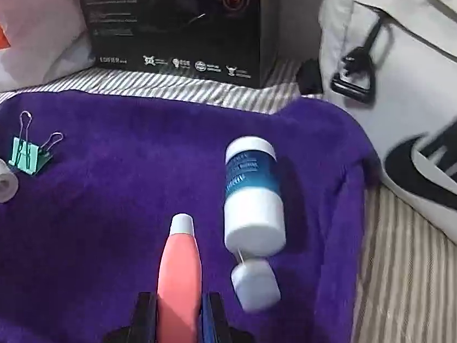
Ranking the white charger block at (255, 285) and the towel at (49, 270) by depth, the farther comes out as the towel.
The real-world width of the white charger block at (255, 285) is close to 23 mm.
